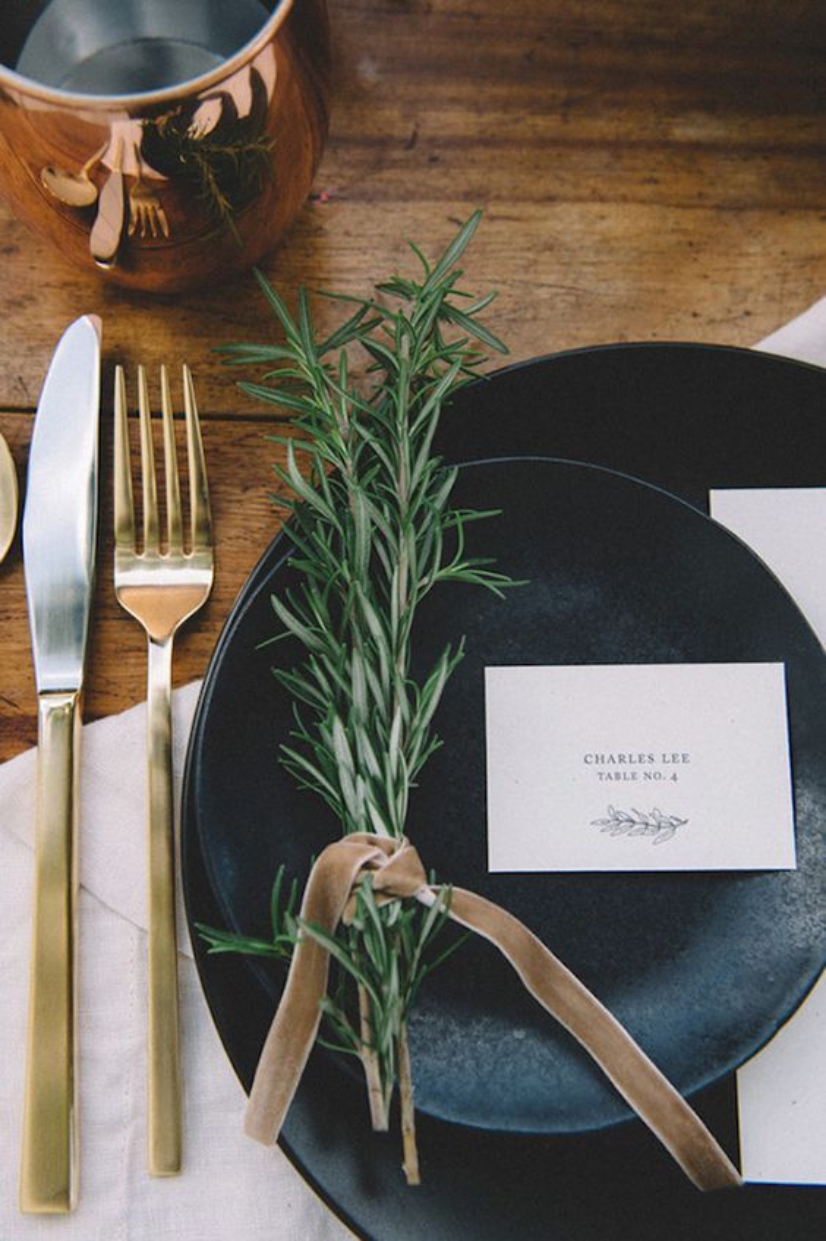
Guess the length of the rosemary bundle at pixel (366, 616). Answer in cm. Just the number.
22.4
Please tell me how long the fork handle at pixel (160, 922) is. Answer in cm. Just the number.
13.2
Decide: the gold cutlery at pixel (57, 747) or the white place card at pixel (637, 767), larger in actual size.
gold cutlery
